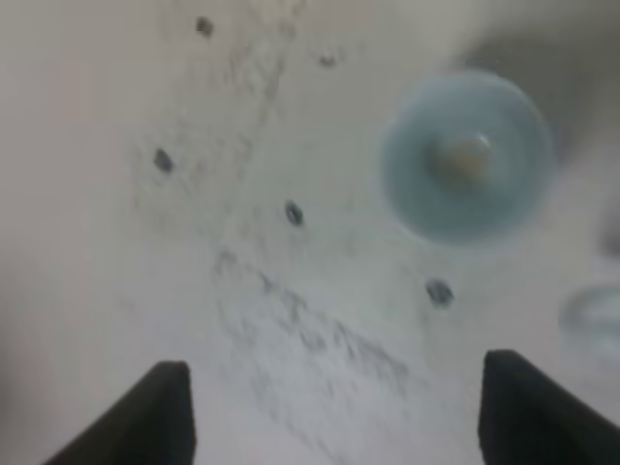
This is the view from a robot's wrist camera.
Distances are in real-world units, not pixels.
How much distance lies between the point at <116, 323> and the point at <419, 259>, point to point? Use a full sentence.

A string stretched from the point at <116, 323> to the point at <419, 259> would measure 16.1 centimeters.

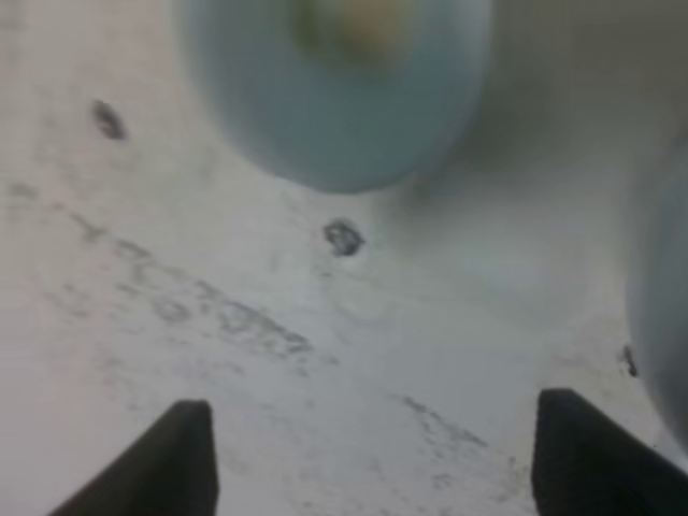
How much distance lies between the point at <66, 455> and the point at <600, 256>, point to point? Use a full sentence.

A string stretched from the point at <66, 455> to the point at <600, 256> would measure 19.1 centimeters.

